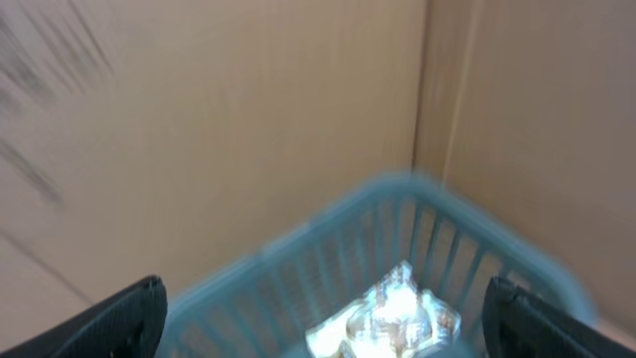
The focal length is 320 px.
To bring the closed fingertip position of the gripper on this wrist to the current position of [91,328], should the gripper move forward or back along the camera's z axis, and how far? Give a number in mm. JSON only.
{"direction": "back", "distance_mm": 30}

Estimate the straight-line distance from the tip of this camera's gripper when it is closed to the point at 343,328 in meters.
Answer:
0.52

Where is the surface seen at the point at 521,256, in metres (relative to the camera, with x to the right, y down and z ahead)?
(0.241, 0.090, 0.381)

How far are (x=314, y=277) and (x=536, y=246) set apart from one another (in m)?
0.45

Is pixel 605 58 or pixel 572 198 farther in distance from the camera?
pixel 572 198

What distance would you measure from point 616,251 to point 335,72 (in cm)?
52.3

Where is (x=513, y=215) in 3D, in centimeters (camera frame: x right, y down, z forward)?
(38.0, 6.9, 62.7)

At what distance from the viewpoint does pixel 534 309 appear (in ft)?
0.23

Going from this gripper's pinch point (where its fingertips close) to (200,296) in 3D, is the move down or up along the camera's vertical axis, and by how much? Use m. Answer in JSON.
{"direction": "down", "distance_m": 0.104}

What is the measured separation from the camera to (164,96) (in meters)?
0.34

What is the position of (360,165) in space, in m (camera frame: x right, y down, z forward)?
(0.081, -0.028, 0.634)

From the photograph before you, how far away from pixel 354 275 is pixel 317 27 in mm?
382

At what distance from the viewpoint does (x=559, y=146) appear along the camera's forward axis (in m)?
0.49

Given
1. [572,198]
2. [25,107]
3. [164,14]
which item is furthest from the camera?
[572,198]

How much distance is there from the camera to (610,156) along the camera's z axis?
0.45 m

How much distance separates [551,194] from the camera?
545mm

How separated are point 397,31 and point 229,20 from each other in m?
0.30

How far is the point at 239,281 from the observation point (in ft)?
1.30

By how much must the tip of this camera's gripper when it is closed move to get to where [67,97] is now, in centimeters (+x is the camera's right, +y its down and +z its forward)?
(-22.0, -10.6, 18.5)

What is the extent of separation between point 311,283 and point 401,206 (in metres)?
0.18

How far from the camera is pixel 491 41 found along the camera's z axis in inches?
19.70

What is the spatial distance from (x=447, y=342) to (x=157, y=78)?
22.03 inches

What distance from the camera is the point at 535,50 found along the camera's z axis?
457mm

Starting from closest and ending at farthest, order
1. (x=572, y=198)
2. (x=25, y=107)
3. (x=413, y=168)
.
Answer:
(x=25, y=107) < (x=572, y=198) < (x=413, y=168)

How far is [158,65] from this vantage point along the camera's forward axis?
12.45 inches

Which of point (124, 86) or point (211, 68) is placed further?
point (211, 68)

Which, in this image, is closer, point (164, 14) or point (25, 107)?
point (25, 107)
